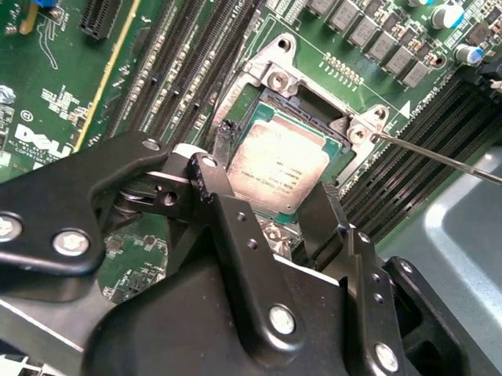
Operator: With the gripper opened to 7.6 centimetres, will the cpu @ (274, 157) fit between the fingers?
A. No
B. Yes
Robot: B
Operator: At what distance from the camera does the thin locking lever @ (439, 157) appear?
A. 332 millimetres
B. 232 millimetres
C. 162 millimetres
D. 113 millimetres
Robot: D
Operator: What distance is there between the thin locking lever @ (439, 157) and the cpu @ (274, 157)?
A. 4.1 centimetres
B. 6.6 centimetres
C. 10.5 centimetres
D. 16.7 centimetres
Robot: B
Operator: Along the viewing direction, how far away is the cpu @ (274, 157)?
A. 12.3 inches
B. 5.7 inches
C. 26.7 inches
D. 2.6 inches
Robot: B
